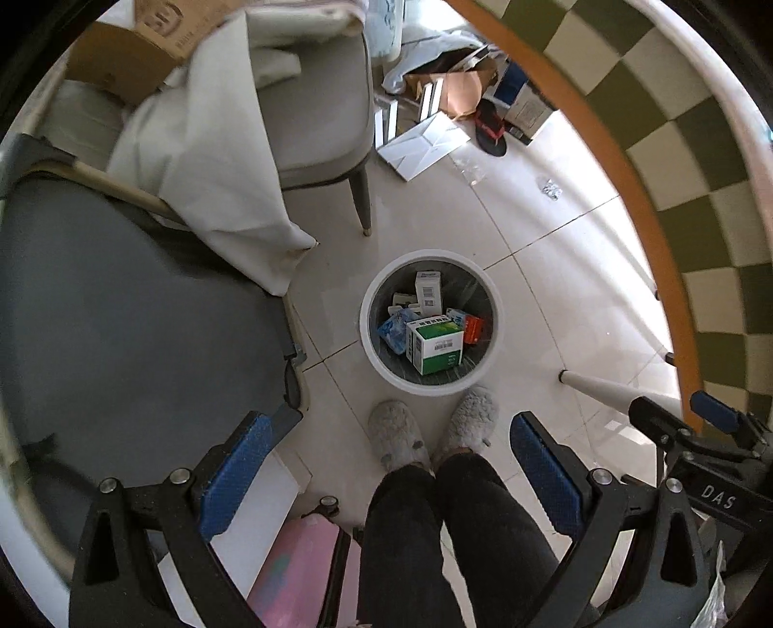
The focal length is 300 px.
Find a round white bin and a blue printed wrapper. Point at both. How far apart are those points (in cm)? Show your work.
Round white bin: at (468, 289), depth ≈ 54.3 cm
Blue printed wrapper: at (393, 330), depth ≈ 59.1 cm
Offset across the image ≈ 16.1 cm
Depth offset = 59.1 − 54.3 = 4.8 cm
Total distance = √(offset across the image² + depth offset²) = √(16.1² + 4.8²) = 16.8 cm
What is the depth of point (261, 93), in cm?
30.8
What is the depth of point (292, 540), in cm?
53.8
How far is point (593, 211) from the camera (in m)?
0.766
